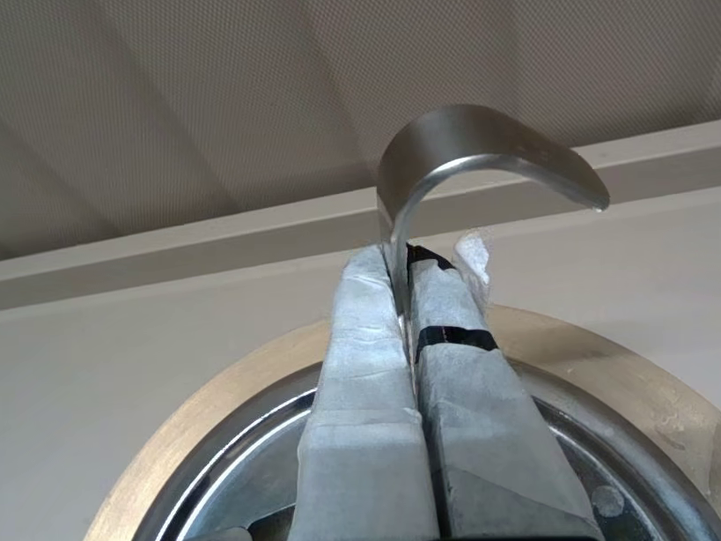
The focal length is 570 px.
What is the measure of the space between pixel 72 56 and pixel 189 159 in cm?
6.6

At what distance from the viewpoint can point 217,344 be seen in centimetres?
29.5

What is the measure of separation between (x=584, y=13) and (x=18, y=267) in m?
0.312

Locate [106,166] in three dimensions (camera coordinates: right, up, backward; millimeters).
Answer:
(-120, 49, -269)

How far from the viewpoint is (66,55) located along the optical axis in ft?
0.710

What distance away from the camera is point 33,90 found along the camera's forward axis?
9.03 inches

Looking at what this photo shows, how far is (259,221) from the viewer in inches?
11.48

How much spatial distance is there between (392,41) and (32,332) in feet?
0.863

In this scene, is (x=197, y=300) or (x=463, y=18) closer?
(x=463, y=18)

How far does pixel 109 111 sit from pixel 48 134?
0.109 ft

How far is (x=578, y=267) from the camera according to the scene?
0.263 meters

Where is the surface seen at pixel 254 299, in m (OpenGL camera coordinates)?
(-0.056, -0.016, -0.304)

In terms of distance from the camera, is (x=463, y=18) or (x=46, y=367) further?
(x=46, y=367)

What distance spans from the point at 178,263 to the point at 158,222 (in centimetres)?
2.4

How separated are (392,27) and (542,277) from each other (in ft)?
0.425

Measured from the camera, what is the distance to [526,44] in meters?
0.219

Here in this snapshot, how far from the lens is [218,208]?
0.984ft

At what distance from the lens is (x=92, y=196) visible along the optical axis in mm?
287

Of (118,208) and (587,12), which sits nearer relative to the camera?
(587,12)

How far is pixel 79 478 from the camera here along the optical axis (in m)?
0.273

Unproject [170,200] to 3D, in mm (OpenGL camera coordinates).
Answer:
(-98, 36, -293)
